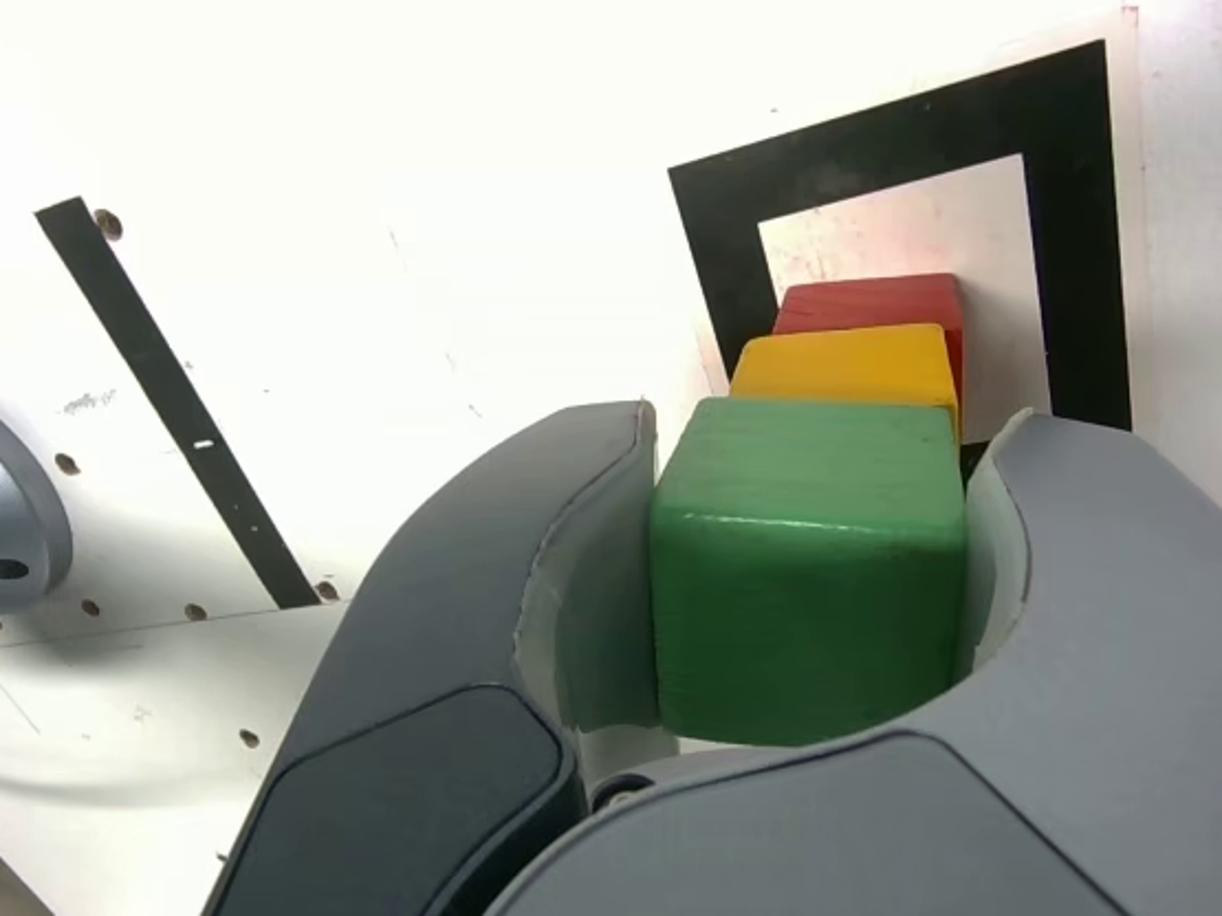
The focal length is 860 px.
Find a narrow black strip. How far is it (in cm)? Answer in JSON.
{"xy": [69, 225], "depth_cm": 25.6}
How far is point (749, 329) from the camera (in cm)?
22.6
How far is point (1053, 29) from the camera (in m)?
0.179
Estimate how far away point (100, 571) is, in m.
0.331
